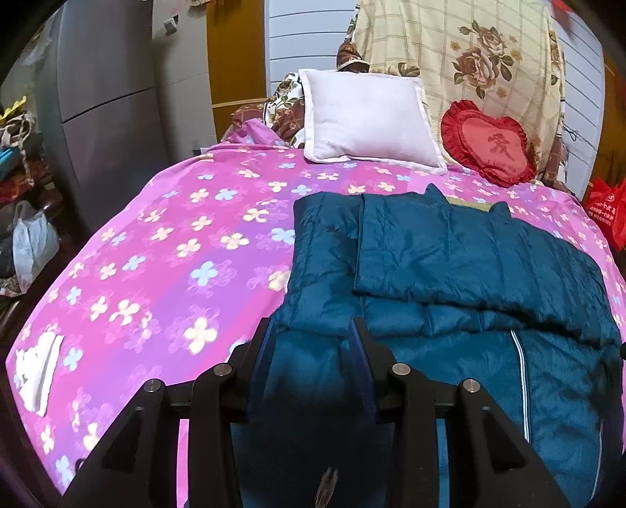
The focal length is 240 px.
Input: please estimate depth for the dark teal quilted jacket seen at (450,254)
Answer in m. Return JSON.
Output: {"value_m": 0.208}
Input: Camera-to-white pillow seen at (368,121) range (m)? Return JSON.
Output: {"value_m": 0.557}
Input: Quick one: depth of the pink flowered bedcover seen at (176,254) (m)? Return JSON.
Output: {"value_m": 0.310}
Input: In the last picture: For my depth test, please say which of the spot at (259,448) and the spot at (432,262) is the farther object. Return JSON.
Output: {"value": "spot at (432,262)"}
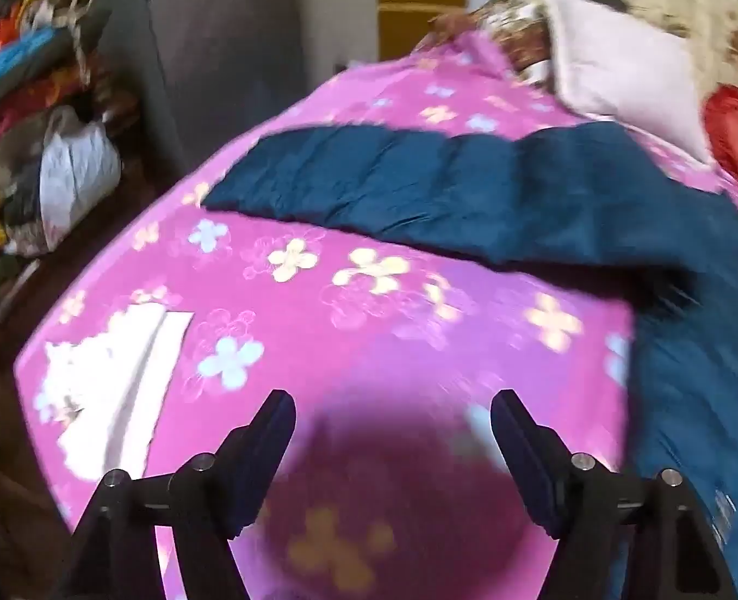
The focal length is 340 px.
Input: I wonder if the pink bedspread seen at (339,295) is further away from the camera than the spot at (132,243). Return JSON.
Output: {"value": false}
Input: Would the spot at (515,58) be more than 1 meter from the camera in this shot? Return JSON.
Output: {"value": false}
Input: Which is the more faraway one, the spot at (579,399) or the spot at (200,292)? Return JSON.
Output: {"value": "spot at (200,292)"}
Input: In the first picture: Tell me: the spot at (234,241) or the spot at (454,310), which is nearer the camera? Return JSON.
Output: {"value": "spot at (454,310)"}
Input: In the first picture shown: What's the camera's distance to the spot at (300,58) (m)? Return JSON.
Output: {"value_m": 0.778}
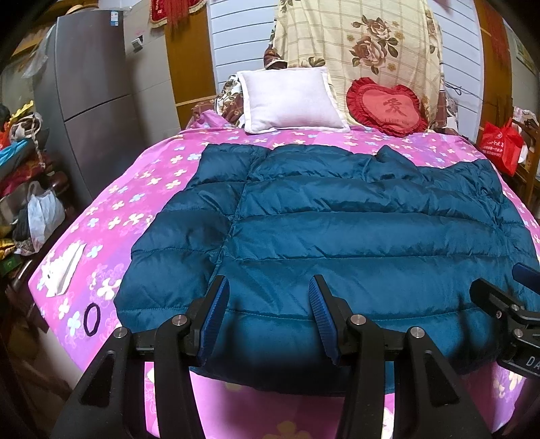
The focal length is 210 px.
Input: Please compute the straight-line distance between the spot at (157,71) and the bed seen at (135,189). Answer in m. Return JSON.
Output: {"value_m": 1.248}
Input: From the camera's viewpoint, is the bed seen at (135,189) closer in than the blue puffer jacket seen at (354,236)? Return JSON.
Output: {"value": false}
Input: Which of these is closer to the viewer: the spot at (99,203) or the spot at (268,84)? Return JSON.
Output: {"value": "spot at (99,203)"}
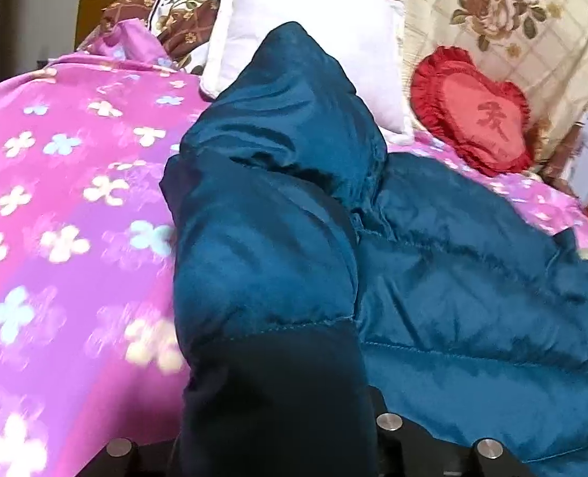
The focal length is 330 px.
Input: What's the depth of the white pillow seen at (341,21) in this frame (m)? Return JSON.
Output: {"value_m": 0.533}
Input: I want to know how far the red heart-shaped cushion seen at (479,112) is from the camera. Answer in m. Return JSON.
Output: {"value_m": 0.740}
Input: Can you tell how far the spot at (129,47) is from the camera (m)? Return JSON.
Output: {"value_m": 0.497}
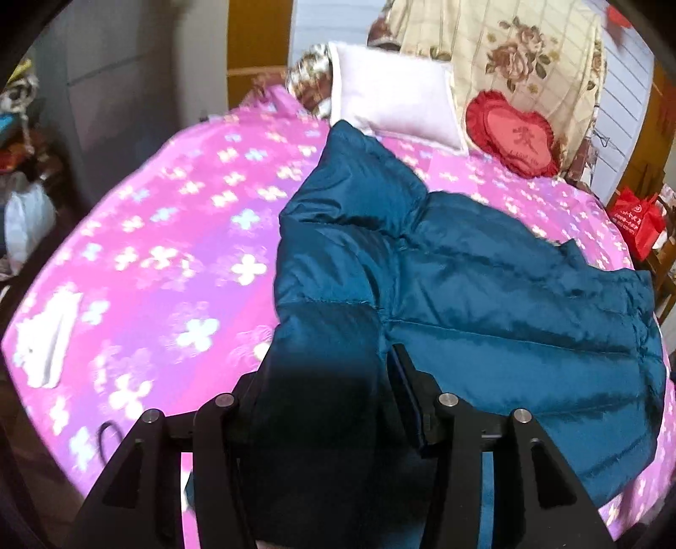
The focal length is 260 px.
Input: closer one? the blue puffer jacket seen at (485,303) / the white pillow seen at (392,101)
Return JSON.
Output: {"value": "blue puffer jacket"}
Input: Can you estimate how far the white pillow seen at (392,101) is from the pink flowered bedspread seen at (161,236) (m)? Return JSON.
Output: {"value_m": 0.639}
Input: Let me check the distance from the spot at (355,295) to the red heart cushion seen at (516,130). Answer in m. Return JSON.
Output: {"value_m": 1.025}
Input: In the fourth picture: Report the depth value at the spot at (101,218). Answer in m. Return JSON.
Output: {"value_m": 0.233}
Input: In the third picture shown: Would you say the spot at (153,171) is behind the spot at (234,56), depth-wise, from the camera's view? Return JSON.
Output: {"value": false}
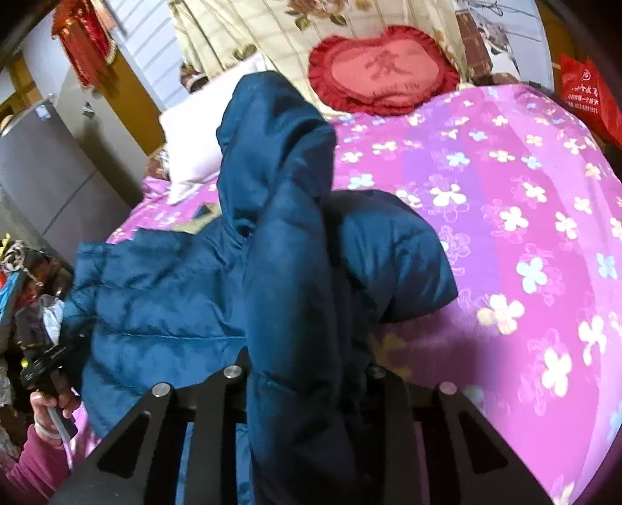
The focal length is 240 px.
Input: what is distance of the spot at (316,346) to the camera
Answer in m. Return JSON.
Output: {"value_m": 0.074}
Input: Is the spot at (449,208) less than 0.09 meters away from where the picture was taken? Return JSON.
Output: {"value": false}
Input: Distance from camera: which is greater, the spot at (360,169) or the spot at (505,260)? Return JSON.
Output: {"value": "spot at (360,169)"}
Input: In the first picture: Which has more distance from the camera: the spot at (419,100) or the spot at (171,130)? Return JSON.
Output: {"value": "spot at (171,130)"}
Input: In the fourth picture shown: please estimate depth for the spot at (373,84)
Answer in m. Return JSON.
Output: {"value_m": 0.558}
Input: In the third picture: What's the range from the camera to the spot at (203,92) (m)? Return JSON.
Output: {"value_m": 1.075}
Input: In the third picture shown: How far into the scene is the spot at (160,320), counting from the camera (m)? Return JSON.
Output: {"value_m": 0.133}
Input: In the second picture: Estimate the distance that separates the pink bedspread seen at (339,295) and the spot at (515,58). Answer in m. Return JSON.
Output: {"value_m": 0.733}
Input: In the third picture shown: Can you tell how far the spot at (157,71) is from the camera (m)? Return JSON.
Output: {"value_m": 1.013}
